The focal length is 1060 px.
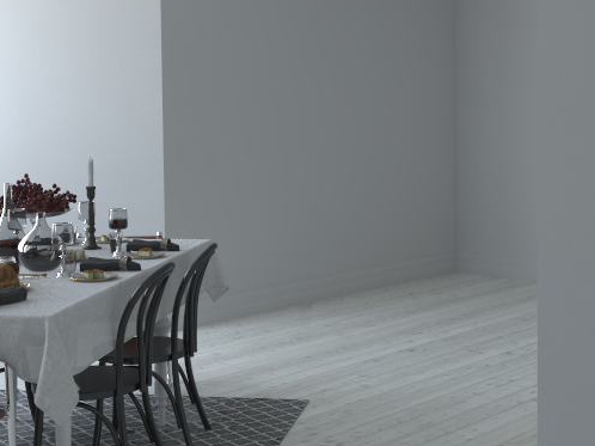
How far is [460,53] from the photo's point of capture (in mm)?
9452

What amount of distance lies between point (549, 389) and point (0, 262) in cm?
293

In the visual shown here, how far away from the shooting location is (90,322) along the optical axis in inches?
149

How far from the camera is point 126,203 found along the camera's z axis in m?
7.13

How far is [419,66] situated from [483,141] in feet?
2.96

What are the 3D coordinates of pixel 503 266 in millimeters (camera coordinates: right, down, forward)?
(1821, 379, 9332)

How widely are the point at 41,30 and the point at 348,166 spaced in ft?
9.00

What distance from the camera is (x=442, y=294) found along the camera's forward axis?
335 inches

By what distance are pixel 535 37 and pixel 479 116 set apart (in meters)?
0.88

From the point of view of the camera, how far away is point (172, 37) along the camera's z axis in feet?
23.4

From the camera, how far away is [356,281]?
867 cm

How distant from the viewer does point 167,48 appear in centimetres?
710

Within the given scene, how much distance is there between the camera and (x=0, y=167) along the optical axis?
6.99 metres

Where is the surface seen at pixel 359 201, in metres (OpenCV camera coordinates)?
(0.50, -0.18, 8.65)

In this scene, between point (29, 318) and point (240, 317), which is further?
point (240, 317)

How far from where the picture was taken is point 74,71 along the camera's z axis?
6989 millimetres

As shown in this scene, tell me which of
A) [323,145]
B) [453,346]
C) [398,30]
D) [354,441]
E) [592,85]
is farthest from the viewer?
[398,30]

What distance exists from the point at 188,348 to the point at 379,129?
4.40 metres

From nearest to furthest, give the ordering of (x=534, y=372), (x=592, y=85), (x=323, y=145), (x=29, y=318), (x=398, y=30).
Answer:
(x=592, y=85) < (x=29, y=318) < (x=534, y=372) < (x=323, y=145) < (x=398, y=30)

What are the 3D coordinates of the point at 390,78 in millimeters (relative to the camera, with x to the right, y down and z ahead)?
(780, -1217, 8844)

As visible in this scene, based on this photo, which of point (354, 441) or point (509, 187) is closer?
point (354, 441)

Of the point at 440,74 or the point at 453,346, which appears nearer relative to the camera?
the point at 453,346

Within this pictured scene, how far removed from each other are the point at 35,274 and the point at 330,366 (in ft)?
7.90
